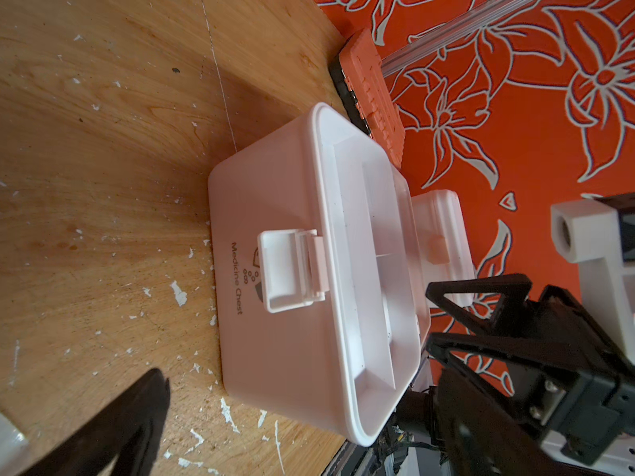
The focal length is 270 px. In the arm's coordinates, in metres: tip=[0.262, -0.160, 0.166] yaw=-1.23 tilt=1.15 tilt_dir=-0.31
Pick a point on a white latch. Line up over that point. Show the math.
White latch: pixel (292, 250)
Where the gripper would land: (126, 359)
Gap right in the picture ≈ 0.040 m
Gap up in the picture ≈ 0.061 m
Picture right, in the arm's axes = (cos(yaw), sin(yaw)) = (cos(-1.23), sin(-1.23)) = (0.334, -0.942)
Picture up, in the arm's axes = (-sin(yaw), cos(yaw)) = (0.942, 0.334)
Move = gap right * picture right + gap up * picture up = 0.040 * (0.334, -0.942) + 0.061 * (0.942, 0.334) = (0.071, -0.017) m
Goal = tip + move = (0.262, -0.160) + (0.071, -0.017) = (0.333, -0.177) m
Distance to move = sqrt(0.071^2 + (-0.017)^2) = 0.073 m
Lined up before moving (within 0.02 m)? 0.073 >= 0.02, so no
